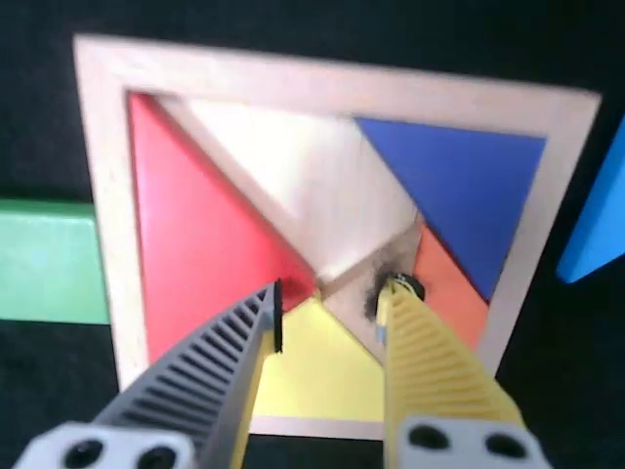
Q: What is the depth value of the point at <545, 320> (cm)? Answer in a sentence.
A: In camera coordinates, the point at <545, 320> has a depth of 13.6 cm.
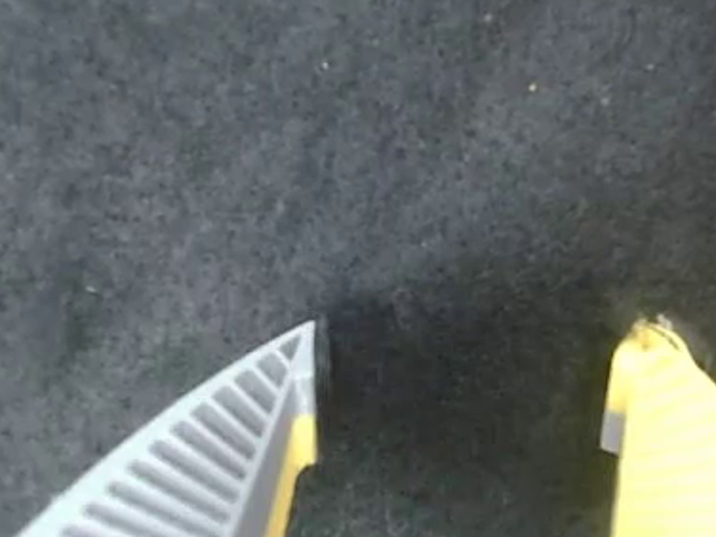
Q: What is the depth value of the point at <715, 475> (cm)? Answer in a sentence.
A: In camera coordinates, the point at <715, 475> has a depth of 9.4 cm.
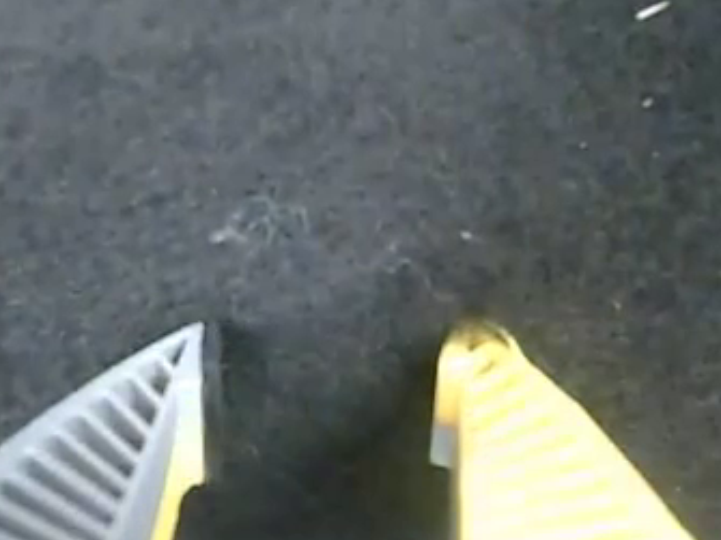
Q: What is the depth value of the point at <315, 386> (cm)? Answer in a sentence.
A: In camera coordinates, the point at <315, 386> has a depth of 11.9 cm.
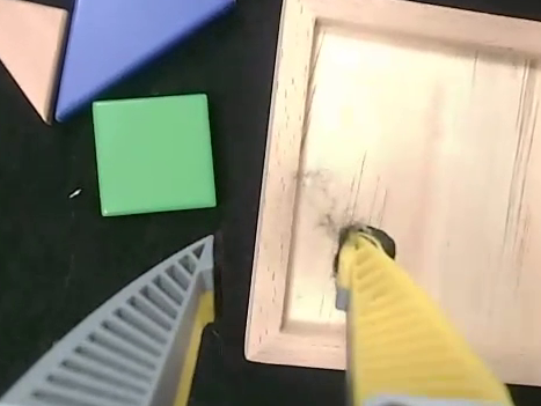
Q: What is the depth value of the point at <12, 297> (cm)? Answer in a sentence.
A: In camera coordinates, the point at <12, 297> has a depth of 16.3 cm.
